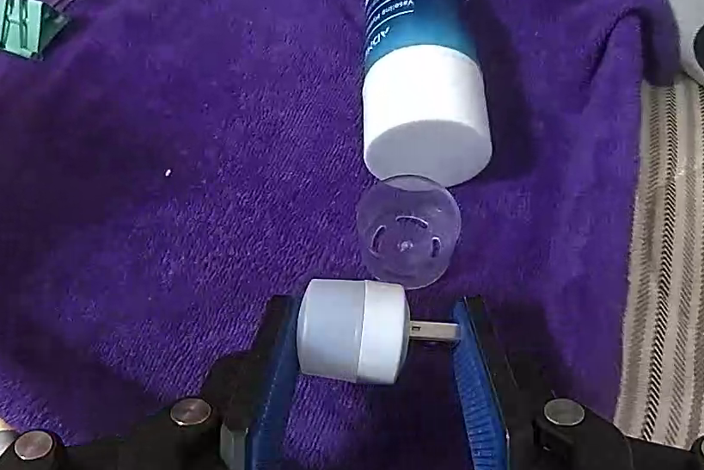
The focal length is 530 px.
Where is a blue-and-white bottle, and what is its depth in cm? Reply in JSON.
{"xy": [423, 73], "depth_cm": 14.1}
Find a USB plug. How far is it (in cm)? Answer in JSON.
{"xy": [352, 339], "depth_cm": 11.1}
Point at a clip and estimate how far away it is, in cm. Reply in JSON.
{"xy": [21, 25], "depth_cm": 19.5}
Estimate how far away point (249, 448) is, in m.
0.070
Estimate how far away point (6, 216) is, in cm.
15.9
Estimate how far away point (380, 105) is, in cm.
14.3
